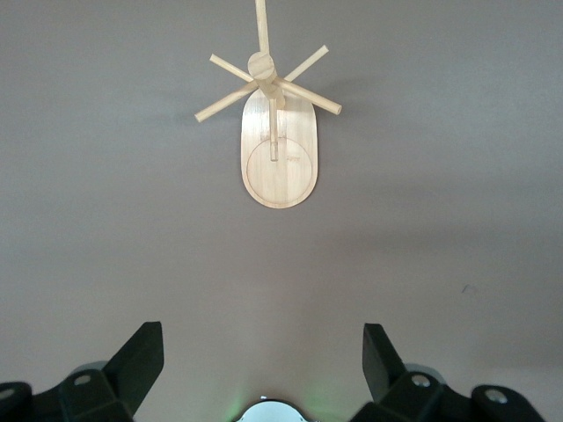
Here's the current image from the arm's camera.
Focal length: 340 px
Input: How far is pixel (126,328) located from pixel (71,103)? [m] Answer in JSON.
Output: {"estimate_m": 0.452}
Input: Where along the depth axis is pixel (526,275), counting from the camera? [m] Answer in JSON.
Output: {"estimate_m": 0.647}
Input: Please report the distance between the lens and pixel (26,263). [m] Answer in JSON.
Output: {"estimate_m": 0.681}
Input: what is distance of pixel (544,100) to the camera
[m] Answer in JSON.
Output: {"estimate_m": 0.585}
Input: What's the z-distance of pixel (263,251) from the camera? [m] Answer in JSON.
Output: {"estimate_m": 0.658}
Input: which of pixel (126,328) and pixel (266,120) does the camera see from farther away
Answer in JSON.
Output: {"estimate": "pixel (126,328)"}
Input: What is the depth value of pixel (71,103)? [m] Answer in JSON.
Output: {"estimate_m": 0.613}
